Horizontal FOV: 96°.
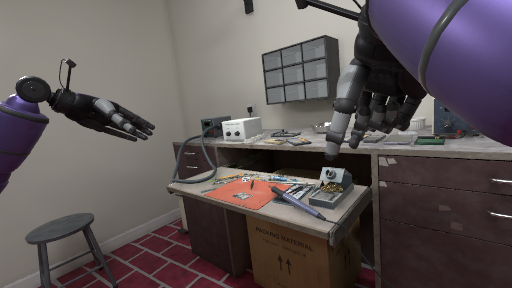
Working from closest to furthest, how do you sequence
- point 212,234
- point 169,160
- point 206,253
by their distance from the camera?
point 212,234
point 206,253
point 169,160

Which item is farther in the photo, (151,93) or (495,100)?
(151,93)

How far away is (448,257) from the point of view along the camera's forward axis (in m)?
0.658

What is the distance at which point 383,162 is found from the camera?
71.9 cm

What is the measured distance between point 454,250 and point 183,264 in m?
1.495

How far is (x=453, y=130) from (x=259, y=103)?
1.119 meters

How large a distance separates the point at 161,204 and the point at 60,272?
2.616 feet

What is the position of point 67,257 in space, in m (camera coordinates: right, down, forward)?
(-1.339, 0.806, 1.635)

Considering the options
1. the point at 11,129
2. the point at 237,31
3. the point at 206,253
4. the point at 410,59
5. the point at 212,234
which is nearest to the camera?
the point at 410,59

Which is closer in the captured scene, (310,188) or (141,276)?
(310,188)

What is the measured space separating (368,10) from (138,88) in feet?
6.824

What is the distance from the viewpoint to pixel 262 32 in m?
1.515

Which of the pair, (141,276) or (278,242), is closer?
(278,242)

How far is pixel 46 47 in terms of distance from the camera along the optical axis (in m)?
1.527

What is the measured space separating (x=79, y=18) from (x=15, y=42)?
42.2 cm

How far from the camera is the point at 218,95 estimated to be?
191.8 cm

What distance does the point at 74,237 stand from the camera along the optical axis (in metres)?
1.662

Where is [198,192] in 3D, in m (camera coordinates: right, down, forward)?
(-0.224, 0.189, 0.897)

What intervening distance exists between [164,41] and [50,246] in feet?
5.995

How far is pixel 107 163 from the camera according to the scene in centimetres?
180.9

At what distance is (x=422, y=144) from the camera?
0.699 metres

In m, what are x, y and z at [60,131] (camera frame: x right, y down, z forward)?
(-1.351, -0.086, 1.591)

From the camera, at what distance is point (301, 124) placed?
146.2 cm
